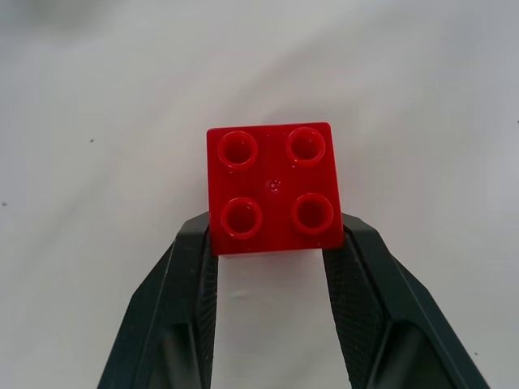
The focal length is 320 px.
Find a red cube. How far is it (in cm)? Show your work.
Location: (274, 202)
Edges: (208, 192), (337, 184)
Size in the image = √((337 − 208)² + (192 − 184)²) = 129 px
Actual size ≈ 3.3 cm
Depth = focal length × actual size / size in the image = 320 × 3.3 / 129 = 8.2 cm
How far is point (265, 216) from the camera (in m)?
0.080
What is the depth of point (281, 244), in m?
0.078
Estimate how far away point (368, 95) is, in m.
0.125
